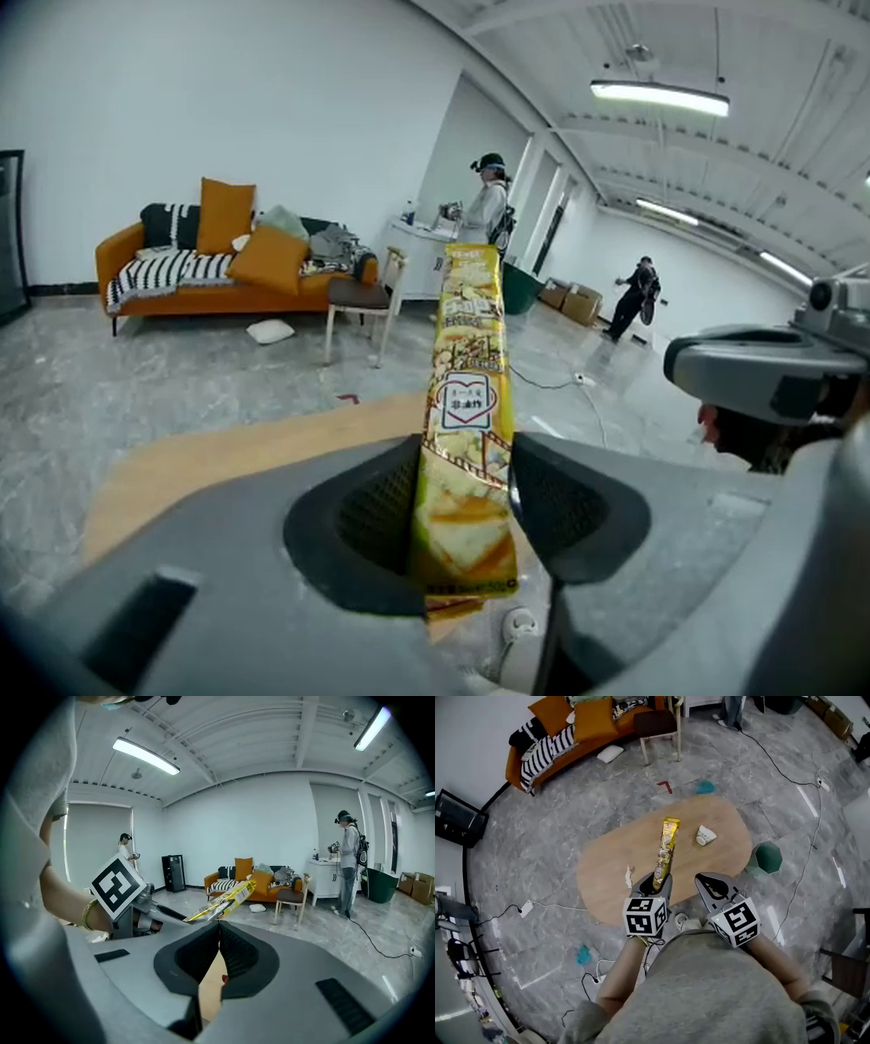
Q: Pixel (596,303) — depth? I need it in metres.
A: The camera is 3.81 m from pixel (596,303).
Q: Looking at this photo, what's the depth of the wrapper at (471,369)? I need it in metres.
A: Estimated at 0.10 m.
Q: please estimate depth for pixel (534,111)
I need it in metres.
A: Somewhere near 2.08 m.
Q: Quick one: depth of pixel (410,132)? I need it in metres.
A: Somewhere near 1.66 m.
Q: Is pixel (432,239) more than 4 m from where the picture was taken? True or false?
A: false
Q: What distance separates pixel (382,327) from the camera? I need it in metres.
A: 1.94 m, roughly.
